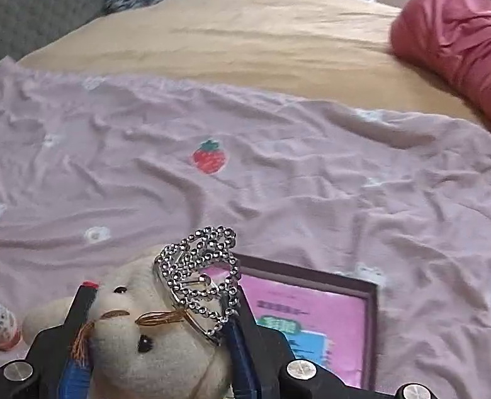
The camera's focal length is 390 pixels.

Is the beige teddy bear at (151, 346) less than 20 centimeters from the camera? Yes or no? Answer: yes
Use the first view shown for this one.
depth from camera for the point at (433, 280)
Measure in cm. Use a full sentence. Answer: The camera is separated from the point at (433, 280) by 46.9 centimeters.
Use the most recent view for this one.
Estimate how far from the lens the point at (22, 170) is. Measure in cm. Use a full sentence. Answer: The camera sees the point at (22, 170) at a depth of 59.8 centimeters.
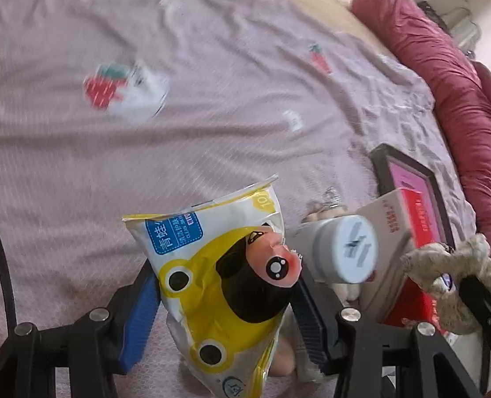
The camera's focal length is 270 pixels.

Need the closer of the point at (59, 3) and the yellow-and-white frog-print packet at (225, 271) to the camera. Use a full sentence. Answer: Of the point at (59, 3) and the yellow-and-white frog-print packet at (225, 271), the lower depth value goes to the yellow-and-white frog-print packet at (225, 271).
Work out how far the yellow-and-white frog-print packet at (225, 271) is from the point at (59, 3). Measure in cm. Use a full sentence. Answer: Going straight from the yellow-and-white frog-print packet at (225, 271) to the point at (59, 3) covers 41.2 centimeters.
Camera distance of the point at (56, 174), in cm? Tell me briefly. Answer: The scene depth at the point at (56, 174) is 17.6 centimeters.
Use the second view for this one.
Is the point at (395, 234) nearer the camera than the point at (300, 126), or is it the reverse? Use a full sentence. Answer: Weighing the point at (395, 234) against the point at (300, 126) for camera distance, the nearer is the point at (395, 234).
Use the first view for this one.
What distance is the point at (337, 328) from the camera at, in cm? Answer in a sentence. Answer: The camera's distance to the point at (337, 328) comes out to 43.0 centimeters.
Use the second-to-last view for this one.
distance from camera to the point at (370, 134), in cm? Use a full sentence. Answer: Along the camera's viewing axis, the point at (370, 134) is 71.0 centimeters out.
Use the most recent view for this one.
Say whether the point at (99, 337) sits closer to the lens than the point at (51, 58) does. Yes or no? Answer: yes
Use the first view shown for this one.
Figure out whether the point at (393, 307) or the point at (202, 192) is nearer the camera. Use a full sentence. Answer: Checking the point at (202, 192) against the point at (393, 307), the one with less depth is the point at (393, 307).
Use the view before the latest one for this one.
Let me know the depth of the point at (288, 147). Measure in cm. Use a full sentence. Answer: In camera coordinates, the point at (288, 147) has a depth of 67.2 centimeters.
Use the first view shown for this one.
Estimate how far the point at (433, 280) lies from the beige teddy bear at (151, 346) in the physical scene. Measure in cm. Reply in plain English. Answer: Straight-line distance, the beige teddy bear at (151, 346) to the point at (433, 280): 47.5 centimeters.
